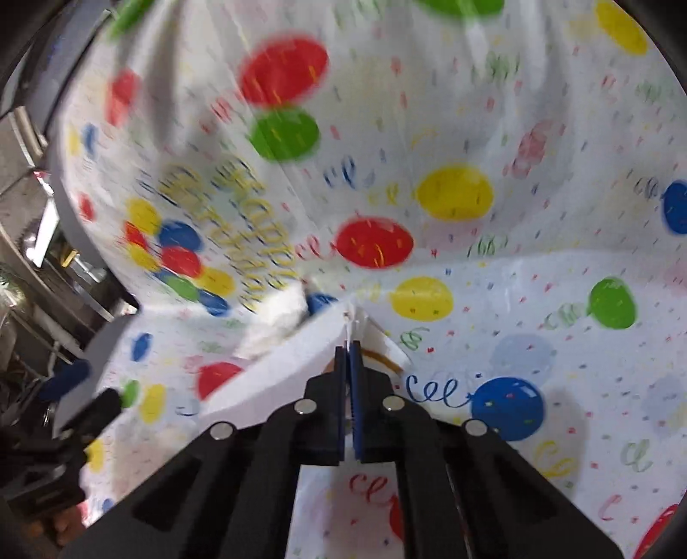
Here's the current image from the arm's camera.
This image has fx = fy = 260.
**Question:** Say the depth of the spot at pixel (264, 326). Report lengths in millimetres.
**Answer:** About 211 millimetres.

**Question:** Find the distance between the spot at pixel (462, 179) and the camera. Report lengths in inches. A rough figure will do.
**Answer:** 5 inches or so.

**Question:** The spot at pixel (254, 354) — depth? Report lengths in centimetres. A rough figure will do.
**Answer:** About 19 centimetres.

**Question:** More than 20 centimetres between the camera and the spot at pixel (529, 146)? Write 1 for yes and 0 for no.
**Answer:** 0

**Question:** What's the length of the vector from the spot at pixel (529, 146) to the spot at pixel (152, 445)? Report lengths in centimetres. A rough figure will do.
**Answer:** Roughly 33 centimetres.

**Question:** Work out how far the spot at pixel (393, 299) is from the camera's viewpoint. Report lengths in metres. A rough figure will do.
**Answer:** I'd say 0.19 metres.

